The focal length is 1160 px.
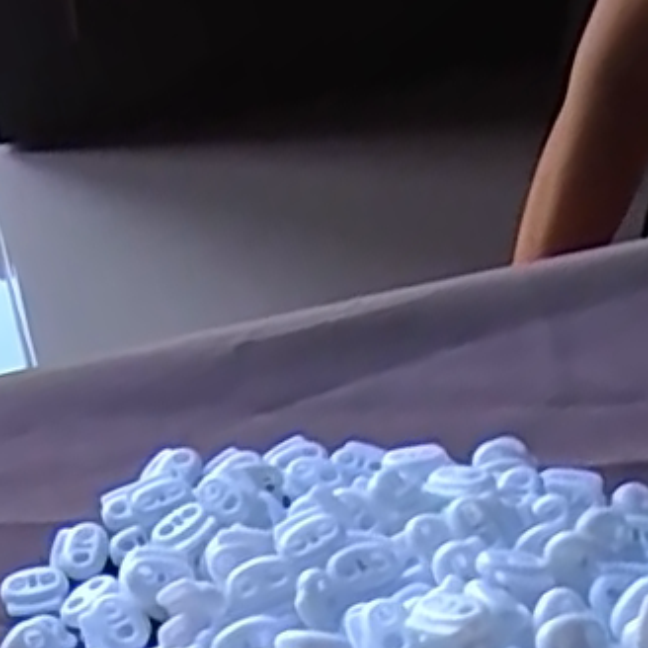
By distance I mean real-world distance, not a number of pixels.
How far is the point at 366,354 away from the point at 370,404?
0.069ft

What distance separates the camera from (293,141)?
74.20 inches

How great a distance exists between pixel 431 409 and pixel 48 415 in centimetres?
14.5

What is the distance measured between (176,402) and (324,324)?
0.070 metres

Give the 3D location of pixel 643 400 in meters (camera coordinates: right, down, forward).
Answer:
(0.115, 0.029, 0.440)

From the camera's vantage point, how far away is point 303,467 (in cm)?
39.8

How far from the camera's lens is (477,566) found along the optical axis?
1.108 ft

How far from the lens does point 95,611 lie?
34.7 centimetres

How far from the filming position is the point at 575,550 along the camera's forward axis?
34.6cm

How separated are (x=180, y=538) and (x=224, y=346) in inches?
4.22

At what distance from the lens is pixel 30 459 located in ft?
1.379

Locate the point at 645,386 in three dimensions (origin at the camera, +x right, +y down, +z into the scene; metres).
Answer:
(0.117, 0.024, 0.445)

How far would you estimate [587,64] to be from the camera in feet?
2.641

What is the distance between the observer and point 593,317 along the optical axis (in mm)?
473

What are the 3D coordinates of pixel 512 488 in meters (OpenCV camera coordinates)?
(0.059, 0.053, 0.373)

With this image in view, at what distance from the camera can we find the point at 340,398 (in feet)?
1.455
